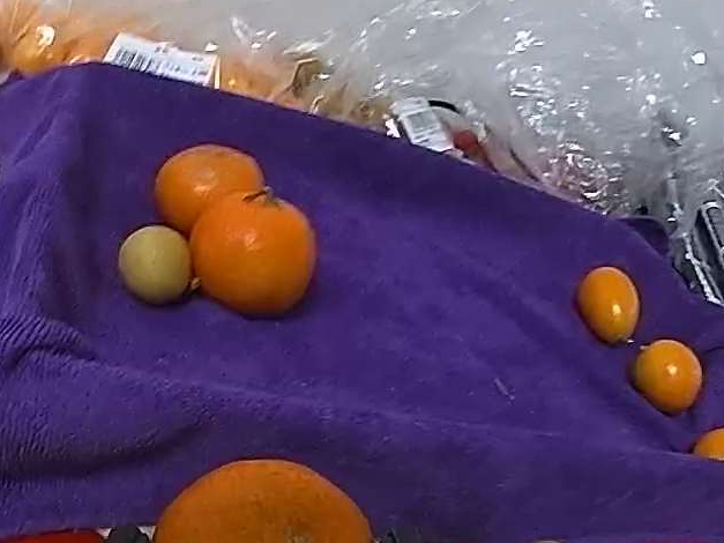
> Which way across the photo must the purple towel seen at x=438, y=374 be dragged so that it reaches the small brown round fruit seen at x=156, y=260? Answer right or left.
left
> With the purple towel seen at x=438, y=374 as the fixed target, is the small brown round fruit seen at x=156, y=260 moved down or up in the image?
down
